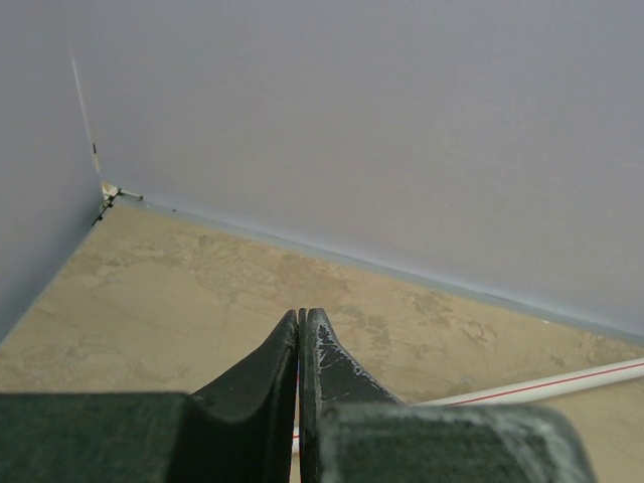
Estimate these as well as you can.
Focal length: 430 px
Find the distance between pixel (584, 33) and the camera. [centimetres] 39.8 centimetres
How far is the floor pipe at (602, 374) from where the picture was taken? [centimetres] 59.1 centimetres
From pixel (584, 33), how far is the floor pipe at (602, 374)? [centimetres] 45.3 centimetres
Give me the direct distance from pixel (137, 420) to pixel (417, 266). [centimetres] 65.4 centimetres
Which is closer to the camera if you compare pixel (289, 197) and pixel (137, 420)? Pixel (137, 420)
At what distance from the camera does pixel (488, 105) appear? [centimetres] 46.6 centimetres
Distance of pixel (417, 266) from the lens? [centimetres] 66.5 centimetres
